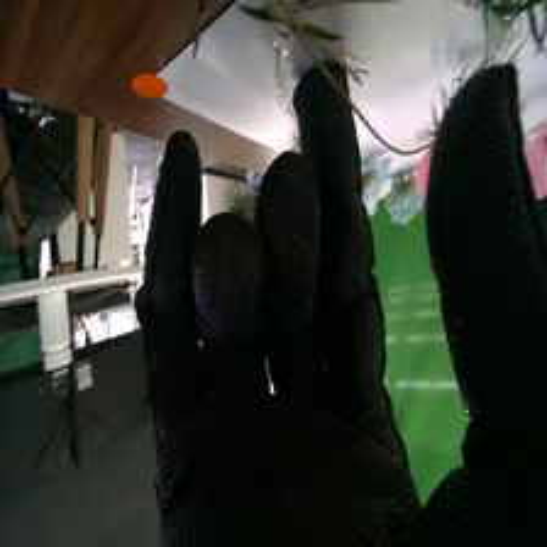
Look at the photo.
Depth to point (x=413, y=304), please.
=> around 1306 mm
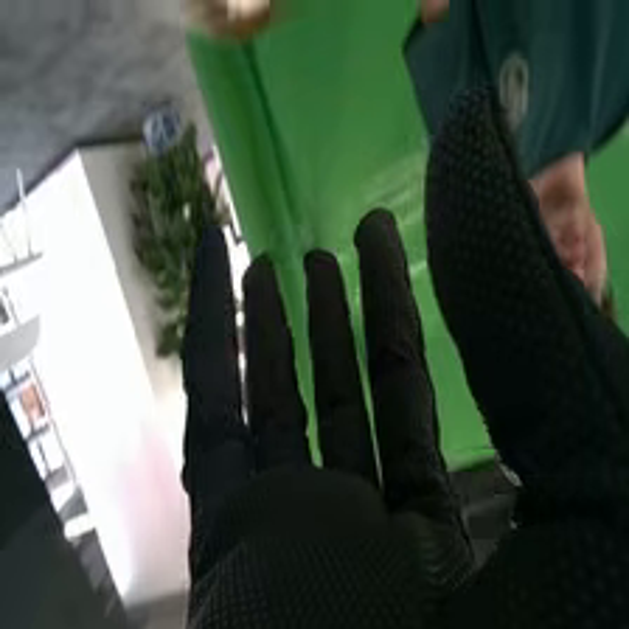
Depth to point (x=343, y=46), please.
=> around 1164 mm
